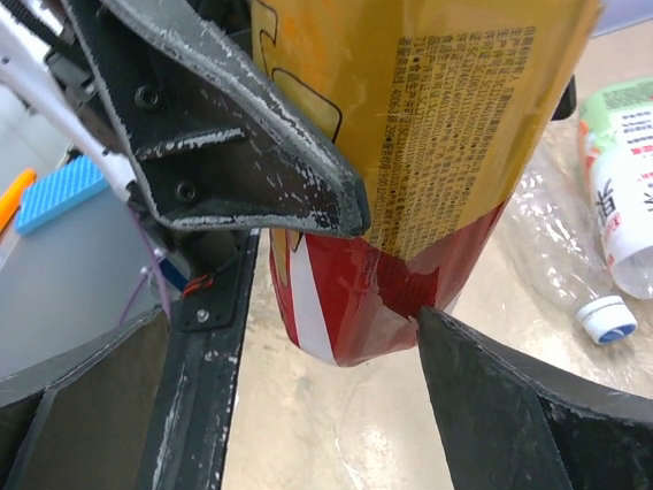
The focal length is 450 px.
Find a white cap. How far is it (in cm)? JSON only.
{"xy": [605, 319], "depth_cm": 30.9}
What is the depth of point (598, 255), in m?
0.329
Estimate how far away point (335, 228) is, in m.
0.093
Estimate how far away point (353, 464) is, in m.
0.350
